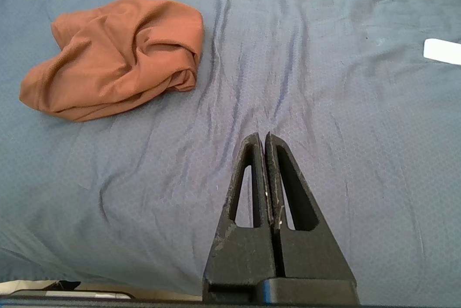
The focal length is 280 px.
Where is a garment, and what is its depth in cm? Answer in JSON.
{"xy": [118, 55], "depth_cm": 43.3}
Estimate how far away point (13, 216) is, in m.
0.36
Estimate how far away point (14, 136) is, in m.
0.40
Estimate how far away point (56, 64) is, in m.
0.39
